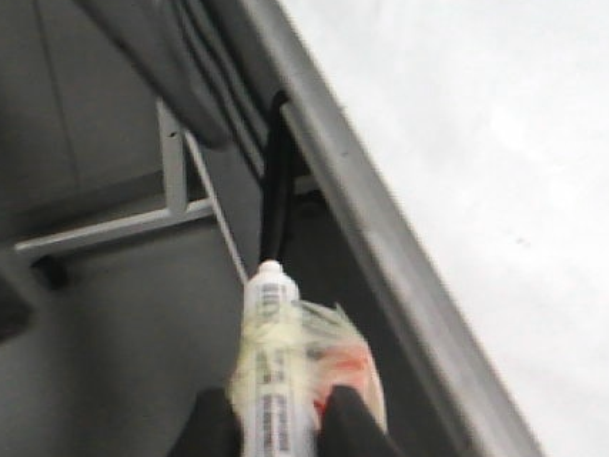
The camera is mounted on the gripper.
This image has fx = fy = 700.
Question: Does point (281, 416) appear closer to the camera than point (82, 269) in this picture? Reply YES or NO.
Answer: YES

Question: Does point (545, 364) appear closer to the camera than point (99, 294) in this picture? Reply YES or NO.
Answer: YES

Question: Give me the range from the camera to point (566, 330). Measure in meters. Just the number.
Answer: 0.246

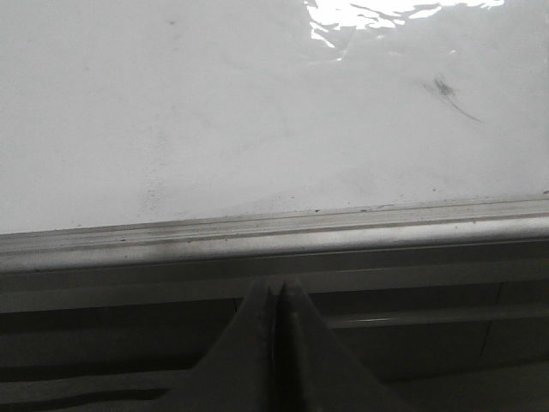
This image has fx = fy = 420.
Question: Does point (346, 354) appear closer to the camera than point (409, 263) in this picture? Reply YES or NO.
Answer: YES

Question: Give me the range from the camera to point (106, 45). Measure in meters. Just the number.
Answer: 0.222

